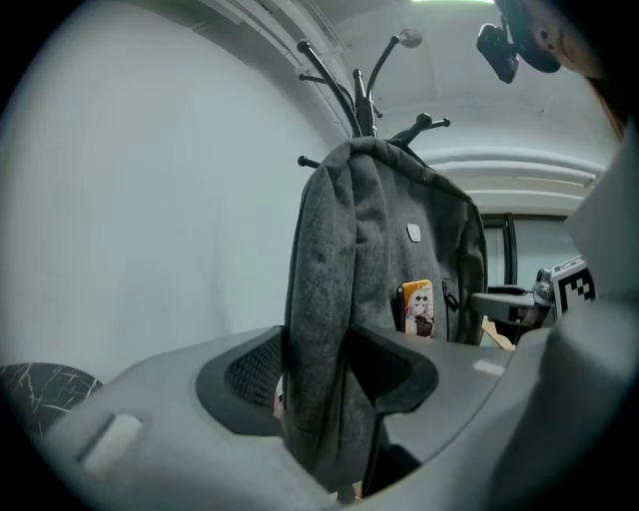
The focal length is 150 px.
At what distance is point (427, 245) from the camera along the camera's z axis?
169 mm

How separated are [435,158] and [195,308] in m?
1.76

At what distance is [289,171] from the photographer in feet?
3.51

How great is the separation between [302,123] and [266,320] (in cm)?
172.3

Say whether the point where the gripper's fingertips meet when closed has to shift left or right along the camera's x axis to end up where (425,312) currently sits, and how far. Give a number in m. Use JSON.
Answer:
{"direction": "right", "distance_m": 0.105}

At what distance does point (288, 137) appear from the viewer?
1036 mm

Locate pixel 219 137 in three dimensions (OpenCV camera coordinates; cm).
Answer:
(-53.8, -62.7, 59.6)

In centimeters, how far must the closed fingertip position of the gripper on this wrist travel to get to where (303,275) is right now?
4.7

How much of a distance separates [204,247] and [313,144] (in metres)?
1.41

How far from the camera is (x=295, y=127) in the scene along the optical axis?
1.10 metres

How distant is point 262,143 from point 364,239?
1.11 metres

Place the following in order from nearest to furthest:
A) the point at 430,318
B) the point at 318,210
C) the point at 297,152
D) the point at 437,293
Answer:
the point at 318,210 < the point at 430,318 < the point at 437,293 < the point at 297,152

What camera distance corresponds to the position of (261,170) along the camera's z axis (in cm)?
85.1

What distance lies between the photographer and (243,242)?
0.77 metres

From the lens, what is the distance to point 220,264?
2.161 feet

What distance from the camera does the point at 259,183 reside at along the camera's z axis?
84.7 centimetres

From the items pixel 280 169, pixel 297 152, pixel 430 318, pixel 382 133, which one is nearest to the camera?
pixel 430 318

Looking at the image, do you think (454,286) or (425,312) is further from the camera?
(454,286)

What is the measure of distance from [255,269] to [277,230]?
307 millimetres

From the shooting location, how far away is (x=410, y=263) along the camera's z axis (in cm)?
15.2

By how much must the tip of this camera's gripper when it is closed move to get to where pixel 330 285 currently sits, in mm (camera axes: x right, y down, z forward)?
(-1, -33, -16)

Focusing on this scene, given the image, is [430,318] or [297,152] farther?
[297,152]

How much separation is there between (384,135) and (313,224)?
2.01 meters

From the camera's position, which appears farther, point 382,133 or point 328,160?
point 382,133

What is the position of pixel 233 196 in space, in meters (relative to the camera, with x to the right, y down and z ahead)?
(-0.459, -0.308, 0.709)

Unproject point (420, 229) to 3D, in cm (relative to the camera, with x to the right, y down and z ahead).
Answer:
(12.8, -3.2, 16.9)

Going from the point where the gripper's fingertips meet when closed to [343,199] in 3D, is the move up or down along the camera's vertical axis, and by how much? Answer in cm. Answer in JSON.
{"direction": "up", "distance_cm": 9.6}
